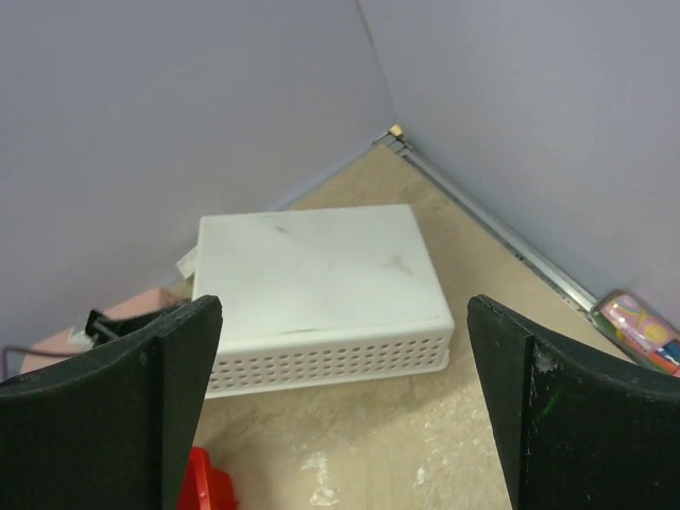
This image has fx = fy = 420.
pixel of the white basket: (320, 267)
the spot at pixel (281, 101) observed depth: 26.5 inches.
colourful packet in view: Yes.
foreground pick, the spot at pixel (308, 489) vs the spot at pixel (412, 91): The spot at pixel (308, 489).
